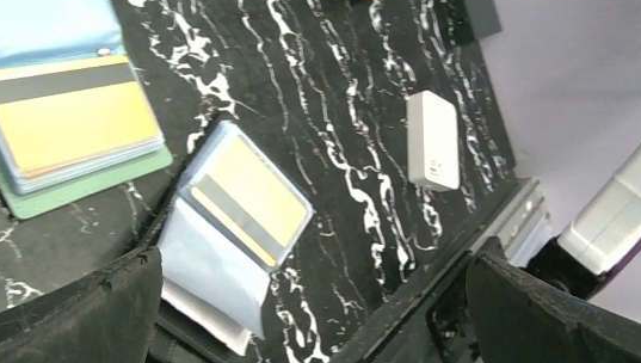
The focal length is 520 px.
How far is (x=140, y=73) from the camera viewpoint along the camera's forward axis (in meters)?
0.345

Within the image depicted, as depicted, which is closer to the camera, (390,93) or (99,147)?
(99,147)

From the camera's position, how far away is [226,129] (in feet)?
1.195

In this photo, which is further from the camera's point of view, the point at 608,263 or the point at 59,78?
the point at 608,263

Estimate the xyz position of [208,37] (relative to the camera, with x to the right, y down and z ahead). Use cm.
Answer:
(-8.4, -10.8, 39.2)

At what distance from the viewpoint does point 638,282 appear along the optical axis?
2.580 feet

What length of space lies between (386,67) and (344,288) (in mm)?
247

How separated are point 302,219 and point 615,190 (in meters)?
0.309

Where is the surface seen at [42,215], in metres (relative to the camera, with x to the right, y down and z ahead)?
(-0.155, 0.019, 0.285)

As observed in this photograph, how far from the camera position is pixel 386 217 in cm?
52.0

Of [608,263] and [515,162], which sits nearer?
[608,263]

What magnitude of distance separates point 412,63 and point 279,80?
22.3cm

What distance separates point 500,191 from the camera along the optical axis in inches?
28.94

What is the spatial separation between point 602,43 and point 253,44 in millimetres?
517

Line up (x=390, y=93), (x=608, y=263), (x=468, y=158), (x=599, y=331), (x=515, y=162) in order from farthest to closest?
(x=515, y=162)
(x=468, y=158)
(x=390, y=93)
(x=608, y=263)
(x=599, y=331)

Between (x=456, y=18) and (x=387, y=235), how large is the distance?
0.347 meters

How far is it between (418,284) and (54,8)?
413 mm

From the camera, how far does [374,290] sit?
0.489 meters

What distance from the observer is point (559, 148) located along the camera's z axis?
783 millimetres

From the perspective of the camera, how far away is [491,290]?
0.128 metres

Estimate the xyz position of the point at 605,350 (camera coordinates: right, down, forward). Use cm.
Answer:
(4.4, 2.6, 7.8)

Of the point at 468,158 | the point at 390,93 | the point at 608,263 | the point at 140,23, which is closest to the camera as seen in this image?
the point at 140,23

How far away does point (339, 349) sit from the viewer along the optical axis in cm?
44.2
